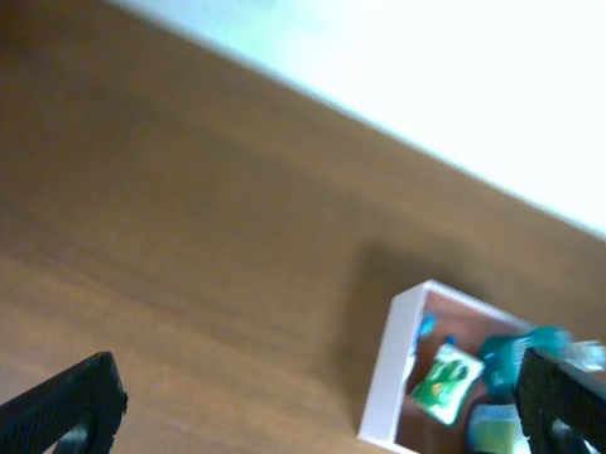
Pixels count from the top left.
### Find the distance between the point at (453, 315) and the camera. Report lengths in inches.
21.9 in

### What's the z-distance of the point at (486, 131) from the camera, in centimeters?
62.5 cm

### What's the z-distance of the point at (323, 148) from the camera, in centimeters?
64.3 cm

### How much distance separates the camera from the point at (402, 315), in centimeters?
52.0 cm

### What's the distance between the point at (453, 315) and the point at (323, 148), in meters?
0.315 m

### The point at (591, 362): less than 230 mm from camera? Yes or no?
no

